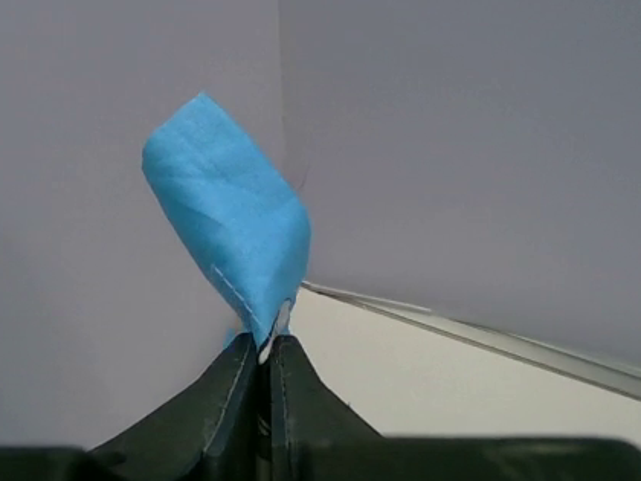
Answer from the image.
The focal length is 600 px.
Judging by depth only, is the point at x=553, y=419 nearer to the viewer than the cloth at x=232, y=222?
No.
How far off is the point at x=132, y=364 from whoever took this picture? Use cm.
About 50.5 centimetres.
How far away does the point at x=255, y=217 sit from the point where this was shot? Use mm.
Around 137 millimetres.
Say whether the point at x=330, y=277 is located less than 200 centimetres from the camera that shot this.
Yes.
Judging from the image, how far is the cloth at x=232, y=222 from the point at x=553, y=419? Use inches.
It's about 25.1 inches.
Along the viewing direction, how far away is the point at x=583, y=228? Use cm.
Depth: 59.9 centimetres.
